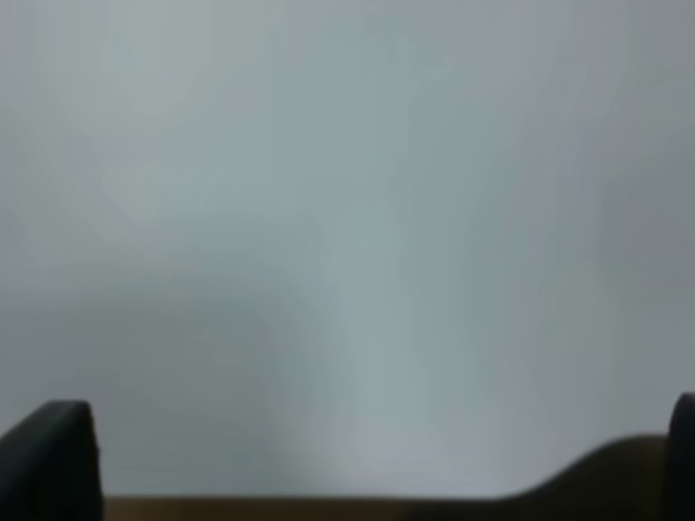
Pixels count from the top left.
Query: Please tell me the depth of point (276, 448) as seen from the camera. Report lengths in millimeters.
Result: 345 mm
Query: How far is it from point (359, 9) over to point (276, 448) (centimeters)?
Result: 17.3 cm
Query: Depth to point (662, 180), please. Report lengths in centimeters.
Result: 35.5 cm
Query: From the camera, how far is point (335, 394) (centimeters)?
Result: 34.7 cm
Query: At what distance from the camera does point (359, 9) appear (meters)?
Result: 0.359 m
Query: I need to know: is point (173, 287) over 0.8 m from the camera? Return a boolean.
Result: false
